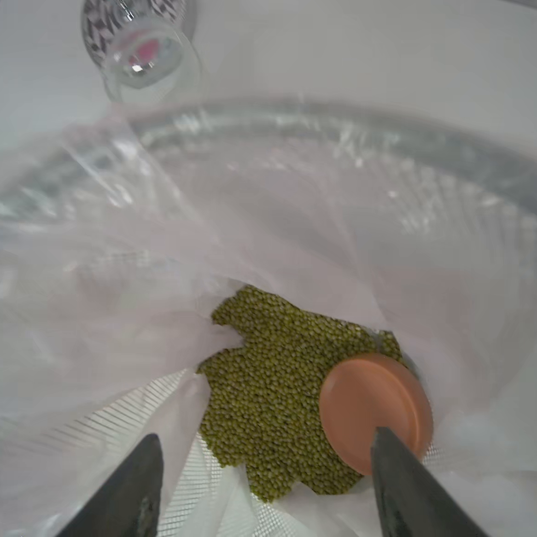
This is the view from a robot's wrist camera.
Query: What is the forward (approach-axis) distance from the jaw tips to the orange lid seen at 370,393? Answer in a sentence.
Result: Along the tool axis, the orange lid seen at 370,393 sits beyond the tool tip by 4.8 in.
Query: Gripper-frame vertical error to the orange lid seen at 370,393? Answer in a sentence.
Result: The up/down offset of the orange lid seen at 370,393 from the tool axis, in the gripper's own frame, is 4.1 in down.
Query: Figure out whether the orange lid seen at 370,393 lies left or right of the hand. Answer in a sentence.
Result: With respect to the fingers, the orange lid seen at 370,393 is located on the right.
